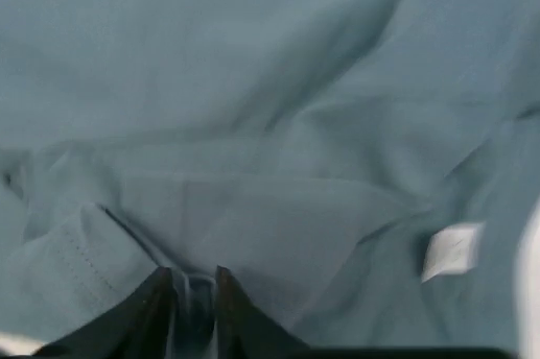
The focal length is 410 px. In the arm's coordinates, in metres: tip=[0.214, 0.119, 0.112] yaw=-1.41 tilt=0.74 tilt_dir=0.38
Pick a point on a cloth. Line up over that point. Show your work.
Cloth: at (83, 130)
Going straight down, the gripper lands at: (229, 237)
Gap right in the image ≈ -0.085 m
Gap up in the image ≈ 0.058 m
Image right, in the arm's axes = (cos(yaw), sin(yaw)) = (cos(-1.41), sin(-1.41)) = (0.160, -0.987)
Image up, in the arm's axes = (-sin(yaw), cos(yaw)) = (0.987, 0.160)
Move = gap right × image right + gap up × image up = -0.085 × (0.160, -0.987) + 0.058 × (0.987, 0.160) = (0.044, 0.093) m
Target = tip + move = (0.214, 0.119) + (0.044, 0.093) = (0.258, 0.212) m
Distance to move = √(0.044² + 0.093²) = 0.103 m
Lined up before the move (within 0.02 m)? 0.103 ≥ 0.02, so no
